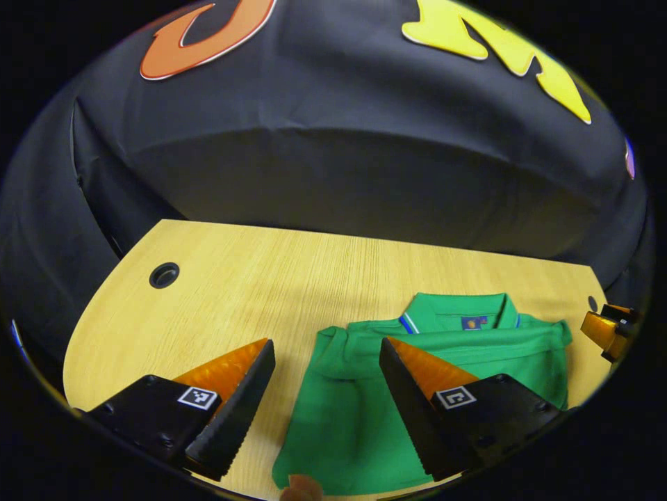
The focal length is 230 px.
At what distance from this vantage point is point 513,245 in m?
0.31

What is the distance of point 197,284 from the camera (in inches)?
10.04

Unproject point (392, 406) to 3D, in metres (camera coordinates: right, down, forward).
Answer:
(0.052, 0.154, 0.144)

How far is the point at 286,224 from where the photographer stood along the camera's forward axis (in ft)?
1.14

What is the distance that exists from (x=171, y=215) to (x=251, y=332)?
347 mm

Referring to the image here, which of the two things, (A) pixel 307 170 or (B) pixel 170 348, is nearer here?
(B) pixel 170 348

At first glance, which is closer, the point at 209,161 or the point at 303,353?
the point at 303,353

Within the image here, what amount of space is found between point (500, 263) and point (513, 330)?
16.2cm

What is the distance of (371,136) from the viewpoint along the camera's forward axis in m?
0.23

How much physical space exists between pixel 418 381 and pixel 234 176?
1.106ft

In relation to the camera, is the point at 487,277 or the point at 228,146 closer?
the point at 228,146

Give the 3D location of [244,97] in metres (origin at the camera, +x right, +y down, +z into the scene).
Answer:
(-0.111, -0.220, 0.199)

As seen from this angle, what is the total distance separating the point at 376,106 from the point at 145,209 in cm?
48.9

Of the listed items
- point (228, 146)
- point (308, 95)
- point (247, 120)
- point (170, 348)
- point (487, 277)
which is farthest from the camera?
point (487, 277)

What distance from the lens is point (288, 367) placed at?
0.18 m

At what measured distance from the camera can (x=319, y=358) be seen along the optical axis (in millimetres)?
191

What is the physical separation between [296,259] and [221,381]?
0.757 ft

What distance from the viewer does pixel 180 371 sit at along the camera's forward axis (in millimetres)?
158

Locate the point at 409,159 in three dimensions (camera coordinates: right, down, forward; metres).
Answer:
(0.093, -0.126, 0.240)

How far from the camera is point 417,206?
28.9cm

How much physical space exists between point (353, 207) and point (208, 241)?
242 millimetres

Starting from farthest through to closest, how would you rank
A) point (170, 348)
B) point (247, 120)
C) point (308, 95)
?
point (247, 120)
point (308, 95)
point (170, 348)

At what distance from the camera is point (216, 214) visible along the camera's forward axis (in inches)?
13.79
